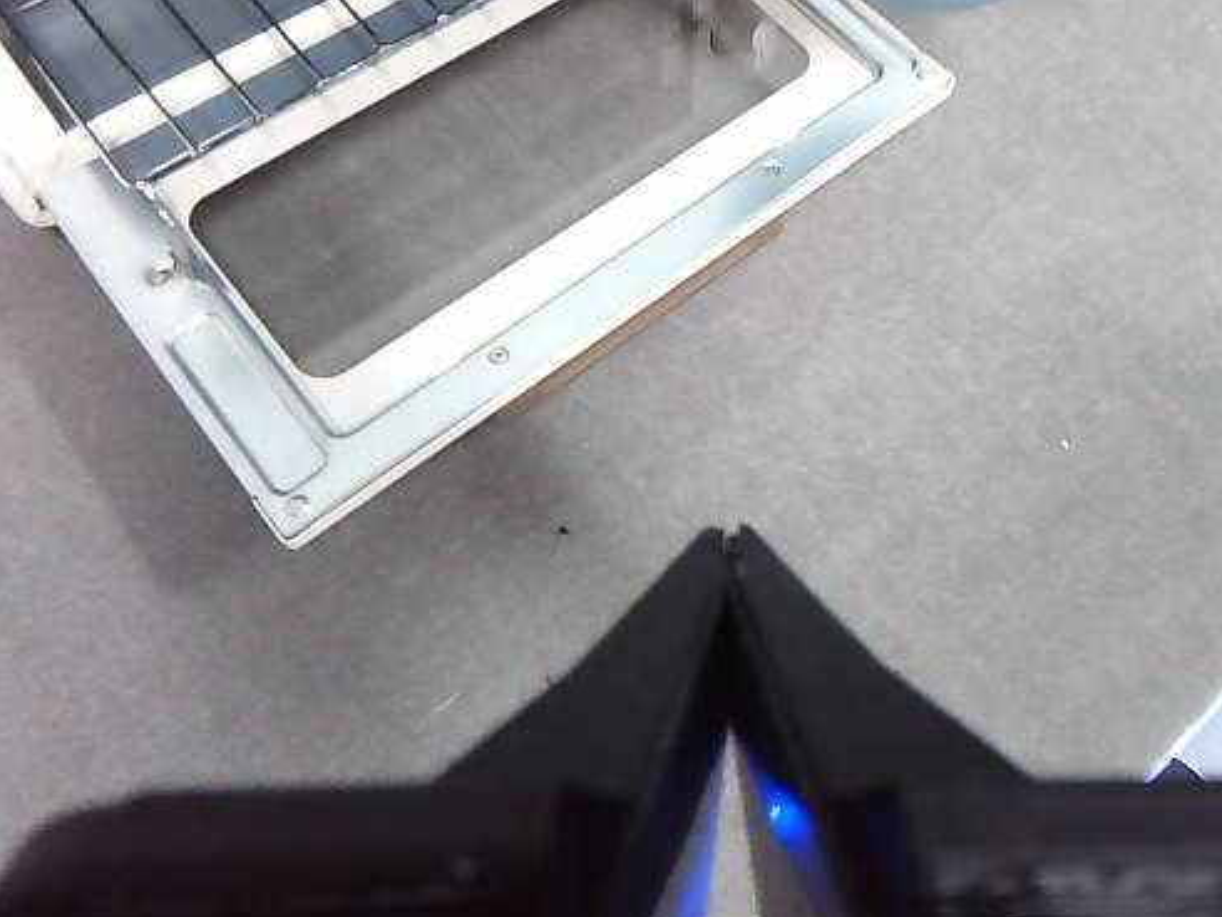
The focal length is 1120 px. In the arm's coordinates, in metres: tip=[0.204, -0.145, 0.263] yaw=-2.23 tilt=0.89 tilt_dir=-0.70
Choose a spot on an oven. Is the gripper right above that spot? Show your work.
Oven: pixel (396, 55)
Where the gripper would land: (691, 866)
Error right in the image: about -0.119 m
Error up in the image: about 0.283 m
Image right, in the arm's axes = (cos(yaw), sin(yaw)) = (cos(-2.23), sin(-2.23)) = (-0.612, -0.790)
Image up, in the arm's axes = (-sin(yaw), cos(yaw)) = (0.790, -0.612)
Move = error right * image right + error up * image up = -0.119 * (-0.612, -0.790) + 0.283 * (0.790, -0.612) = (0.296, -0.079) m
Target = tip + move = (0.204, -0.145) + (0.296, -0.079) = (0.500, -0.224) m
Distance to move = sqrt(0.296^2 + (-0.079)^2) = 0.306 m
Lined up (within 0.02 m)? 0.306 >= 0.02, so no
